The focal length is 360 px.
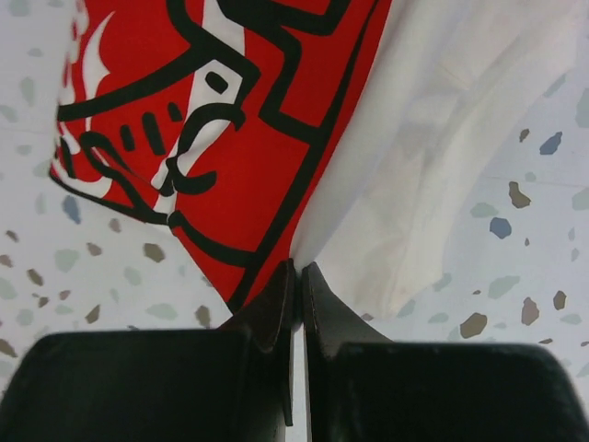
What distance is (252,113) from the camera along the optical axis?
21.3 centimetres

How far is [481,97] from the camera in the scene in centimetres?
20.8

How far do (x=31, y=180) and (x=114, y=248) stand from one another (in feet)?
0.223

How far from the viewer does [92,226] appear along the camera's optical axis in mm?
242

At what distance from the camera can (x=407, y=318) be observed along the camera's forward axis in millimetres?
250

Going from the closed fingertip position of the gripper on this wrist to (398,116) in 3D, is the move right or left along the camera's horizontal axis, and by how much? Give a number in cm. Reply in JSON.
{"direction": "right", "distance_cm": 5.6}

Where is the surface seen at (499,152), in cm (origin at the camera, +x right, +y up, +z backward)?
(12.0, 4.5, -21.8)

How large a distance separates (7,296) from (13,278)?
1.6 cm

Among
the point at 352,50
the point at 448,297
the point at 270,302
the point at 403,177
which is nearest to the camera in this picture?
the point at 270,302

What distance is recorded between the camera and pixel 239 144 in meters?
0.219

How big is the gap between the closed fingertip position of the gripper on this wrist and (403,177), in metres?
0.107

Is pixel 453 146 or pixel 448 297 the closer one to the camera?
pixel 453 146

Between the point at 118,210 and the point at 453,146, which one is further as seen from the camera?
the point at 118,210

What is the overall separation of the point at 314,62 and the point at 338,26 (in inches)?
0.87

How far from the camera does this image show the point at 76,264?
9.84 inches

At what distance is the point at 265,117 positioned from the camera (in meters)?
0.213

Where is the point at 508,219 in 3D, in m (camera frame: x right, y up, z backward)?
(0.132, 0.005, -0.229)

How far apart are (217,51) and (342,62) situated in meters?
0.071

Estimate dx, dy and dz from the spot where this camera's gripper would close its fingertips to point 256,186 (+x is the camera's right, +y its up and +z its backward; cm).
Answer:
(-2.7, 4.3, -7.5)

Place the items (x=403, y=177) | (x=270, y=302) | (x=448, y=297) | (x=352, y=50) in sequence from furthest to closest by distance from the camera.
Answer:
1. (x=448, y=297)
2. (x=403, y=177)
3. (x=352, y=50)
4. (x=270, y=302)

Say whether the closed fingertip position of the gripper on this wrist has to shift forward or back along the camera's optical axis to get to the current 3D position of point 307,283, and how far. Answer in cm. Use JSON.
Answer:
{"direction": "back", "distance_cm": 3.3}

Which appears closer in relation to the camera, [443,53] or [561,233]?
[443,53]

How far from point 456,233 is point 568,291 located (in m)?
0.088

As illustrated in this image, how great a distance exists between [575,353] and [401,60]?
0.233 meters

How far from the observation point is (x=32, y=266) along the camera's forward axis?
0.251m

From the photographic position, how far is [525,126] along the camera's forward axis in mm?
214

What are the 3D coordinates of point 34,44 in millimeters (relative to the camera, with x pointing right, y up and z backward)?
(-159, 108, -213)
